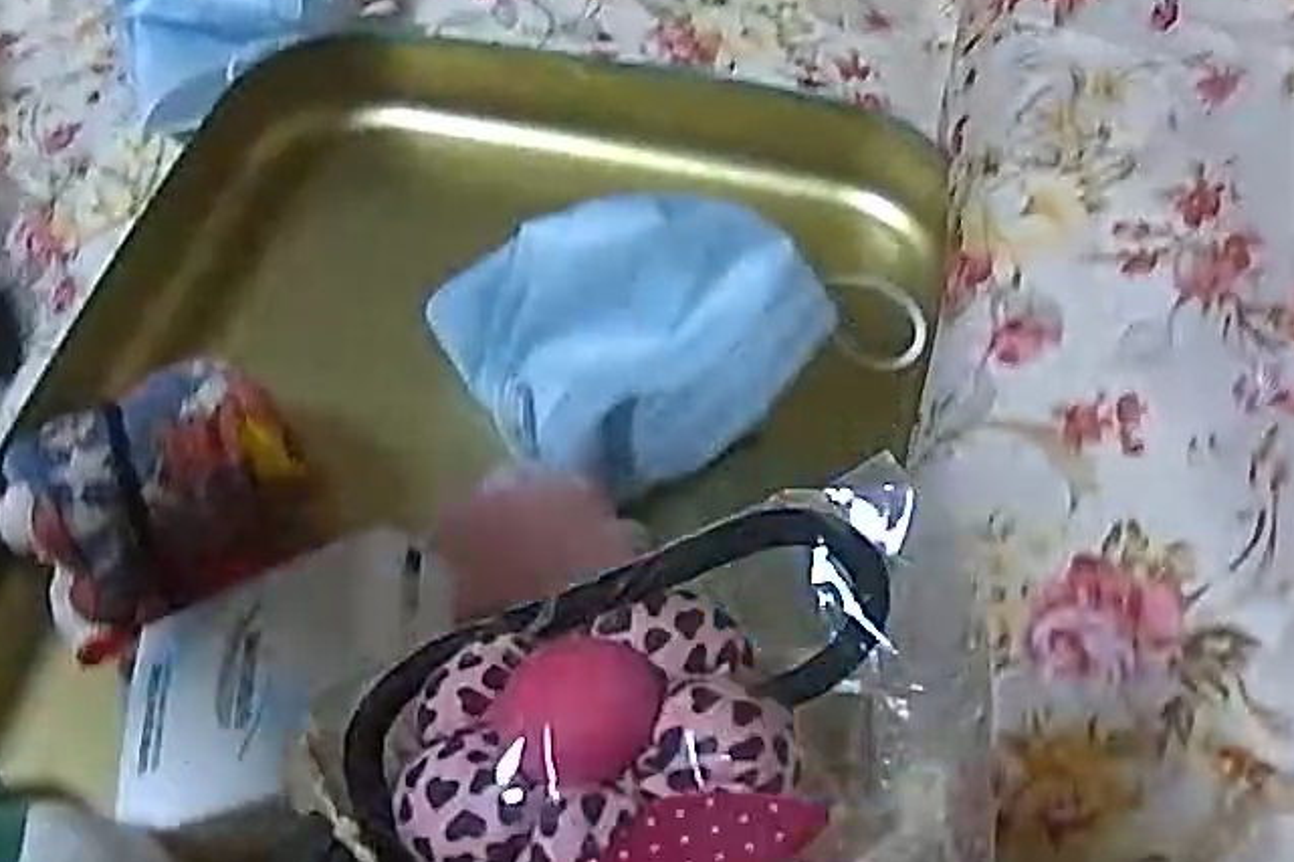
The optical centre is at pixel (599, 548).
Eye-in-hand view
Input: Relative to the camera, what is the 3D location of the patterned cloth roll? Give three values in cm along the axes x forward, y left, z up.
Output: (31.2, 9.6, -0.4)
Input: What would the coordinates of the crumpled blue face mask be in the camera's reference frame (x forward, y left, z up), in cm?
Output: (33.4, -0.3, 2.9)
